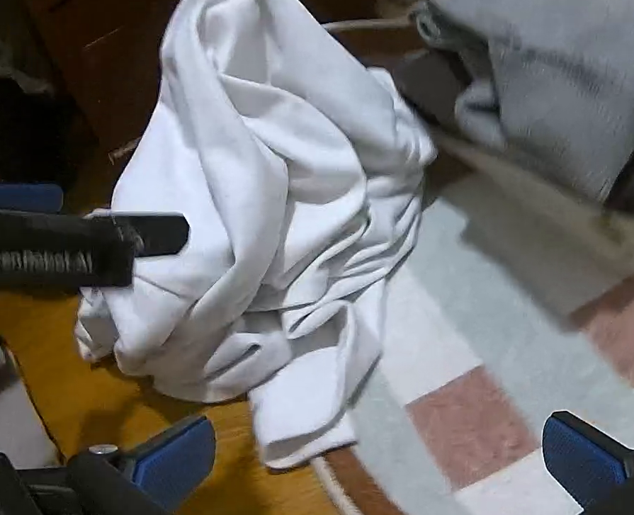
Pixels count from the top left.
Range to the point at (x=236, y=453)? In centimeters, please. Digits only. Answer: 31.5
how far away is the point at (x=47, y=8) from the camera in this shot
In centimeters, please. Digits only. Answer: 47.7
Need to know the nearer one: the white shirt at (x=270, y=204) or the wood floor at (x=257, y=503). Answer: wood floor
How far apart are the wood floor at (x=257, y=503) and the point at (x=236, y=453) in real space, point to point? In centimeters, please. Digits only. Answer: 4.0
